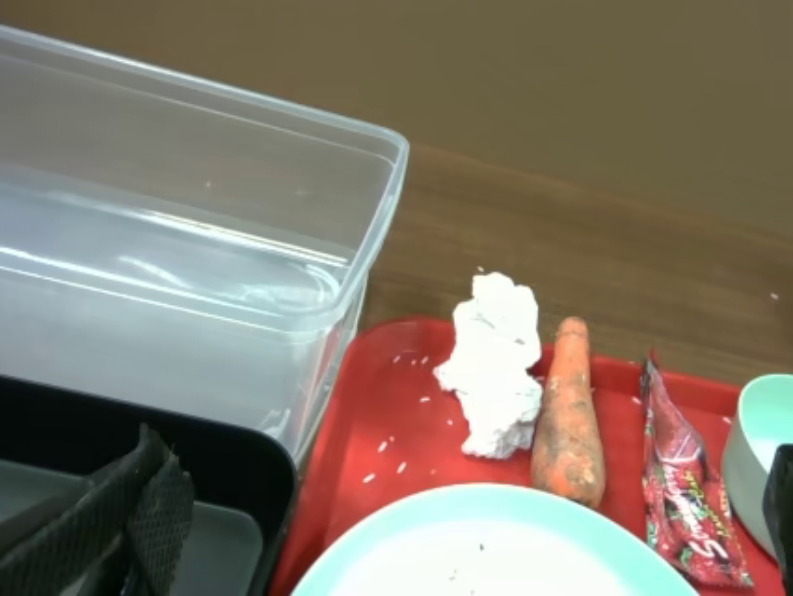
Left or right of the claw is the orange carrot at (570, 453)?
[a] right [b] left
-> a
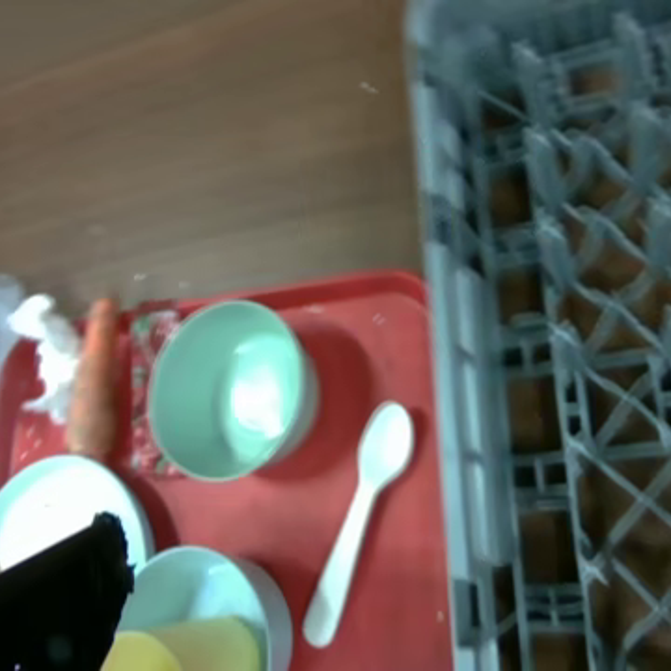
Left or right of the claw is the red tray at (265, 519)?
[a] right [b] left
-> b
